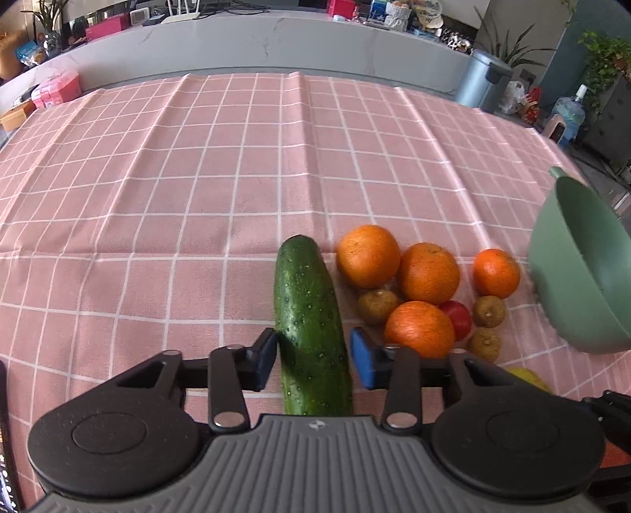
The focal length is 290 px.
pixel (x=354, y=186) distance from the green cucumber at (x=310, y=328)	165 mm
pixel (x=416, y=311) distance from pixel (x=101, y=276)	222 mm
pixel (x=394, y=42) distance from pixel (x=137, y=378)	1728 mm
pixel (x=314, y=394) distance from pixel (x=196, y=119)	320 mm
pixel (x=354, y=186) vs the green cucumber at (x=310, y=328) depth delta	123 mm
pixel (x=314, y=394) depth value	123 mm
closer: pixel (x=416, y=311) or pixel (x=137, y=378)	pixel (x=137, y=378)
